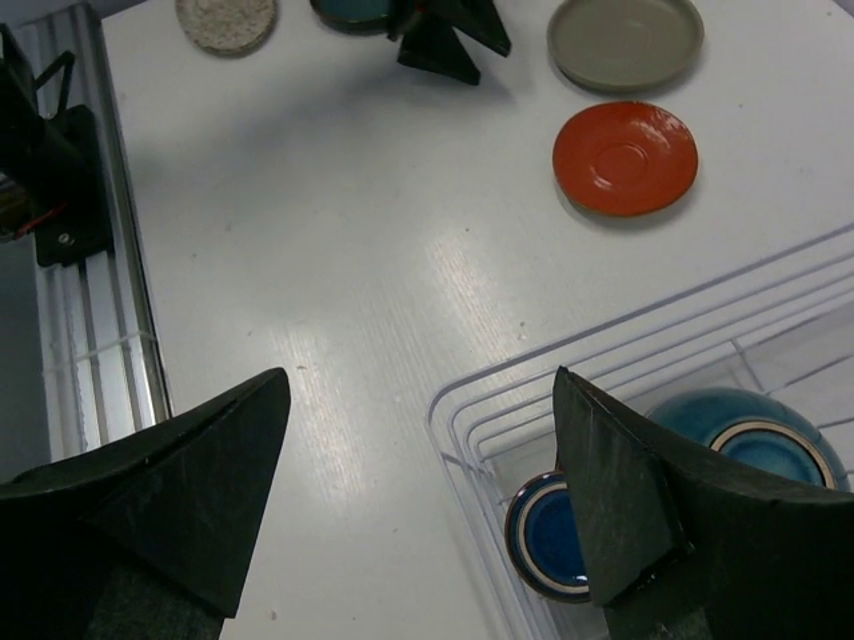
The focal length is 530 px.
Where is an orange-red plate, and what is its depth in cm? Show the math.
Location: (623, 159)
Opposite edges: (553, 159), (697, 159)
Apparent size = 697 − 553 = 144 px
Real size ≈ 11.6 cm
Distance from the camera = focal length × real size ÷ apparent size = 530 × 11.6 ÷ 144 = 42.7 cm
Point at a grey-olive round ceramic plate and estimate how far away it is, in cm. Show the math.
Location: (609, 46)
Opposite edges: (549, 46), (701, 46)
Apparent size = 701 − 549 = 152 px
Real size ≈ 13.9 cm
Distance from the camera = focal length × real size ÷ apparent size = 530 × 13.9 ÷ 152 = 48.5 cm
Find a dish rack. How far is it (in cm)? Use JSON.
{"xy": [766, 330], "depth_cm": 38.2}
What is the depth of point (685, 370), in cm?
37.9
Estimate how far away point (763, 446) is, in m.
0.266
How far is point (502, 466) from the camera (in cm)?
37.0
